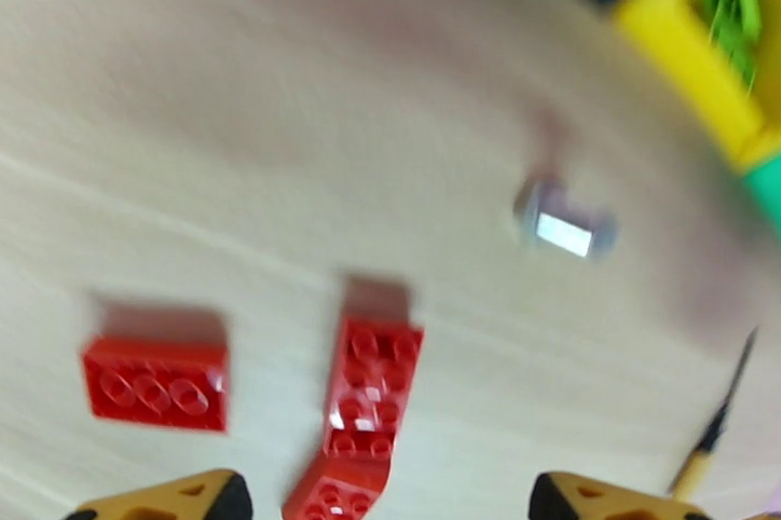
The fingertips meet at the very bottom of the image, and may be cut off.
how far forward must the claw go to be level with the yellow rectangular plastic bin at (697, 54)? approximately 11.1 centimetres
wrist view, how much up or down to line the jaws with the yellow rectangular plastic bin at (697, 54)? 10.4 centimetres up
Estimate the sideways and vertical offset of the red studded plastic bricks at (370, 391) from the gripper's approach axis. 0.9 centimetres to the left and 4.0 centimetres down
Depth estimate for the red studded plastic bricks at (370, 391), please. approximately 17.9 centimetres
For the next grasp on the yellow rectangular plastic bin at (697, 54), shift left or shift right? right
